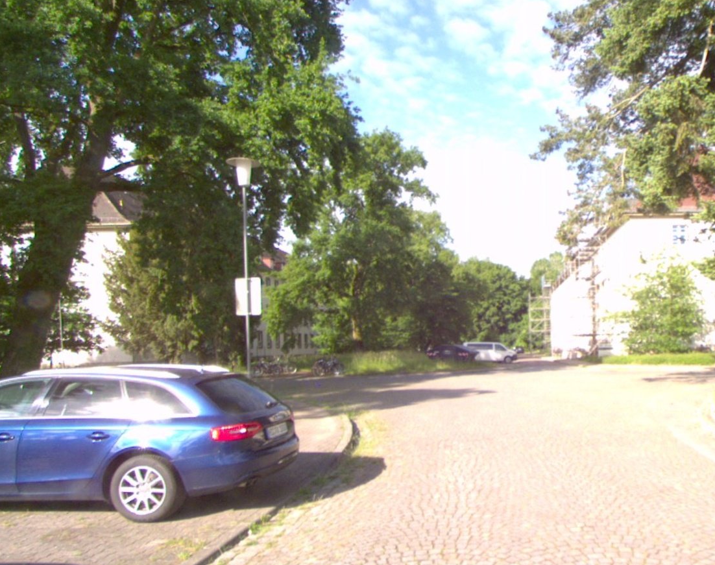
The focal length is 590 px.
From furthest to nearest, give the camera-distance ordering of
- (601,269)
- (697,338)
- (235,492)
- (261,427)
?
1. (601,269)
2. (697,338)
3. (261,427)
4. (235,492)

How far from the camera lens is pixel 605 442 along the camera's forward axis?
9.09m

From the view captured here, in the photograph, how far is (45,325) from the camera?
2358 centimetres

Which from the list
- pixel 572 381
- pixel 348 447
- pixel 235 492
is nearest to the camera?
pixel 235 492

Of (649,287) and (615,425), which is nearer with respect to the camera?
(615,425)

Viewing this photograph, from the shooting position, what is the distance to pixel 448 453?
9046 millimetres

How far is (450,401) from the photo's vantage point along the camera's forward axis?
1686 centimetres

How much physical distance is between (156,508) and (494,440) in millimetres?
5871

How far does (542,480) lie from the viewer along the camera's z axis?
679cm

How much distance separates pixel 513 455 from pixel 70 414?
5.50 m

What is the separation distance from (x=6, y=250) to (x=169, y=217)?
4.29 metres

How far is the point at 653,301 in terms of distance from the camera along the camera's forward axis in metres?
38.9

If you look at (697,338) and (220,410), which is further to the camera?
(697,338)

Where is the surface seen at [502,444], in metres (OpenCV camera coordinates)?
(2.42, 2.69, 9.42)

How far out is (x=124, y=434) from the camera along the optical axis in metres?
6.06

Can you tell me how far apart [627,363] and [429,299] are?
38.6 meters

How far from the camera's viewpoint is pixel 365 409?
54.1ft

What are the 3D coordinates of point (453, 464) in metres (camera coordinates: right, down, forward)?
(1.40, 2.60, 8.24)

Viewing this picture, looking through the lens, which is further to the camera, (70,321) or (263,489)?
(70,321)

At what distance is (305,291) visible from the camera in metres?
57.2

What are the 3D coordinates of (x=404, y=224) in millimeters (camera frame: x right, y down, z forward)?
(5015, -5474, 58374)

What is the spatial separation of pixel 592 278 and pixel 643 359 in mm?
25450

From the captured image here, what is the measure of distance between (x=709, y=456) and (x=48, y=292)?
70.6 ft
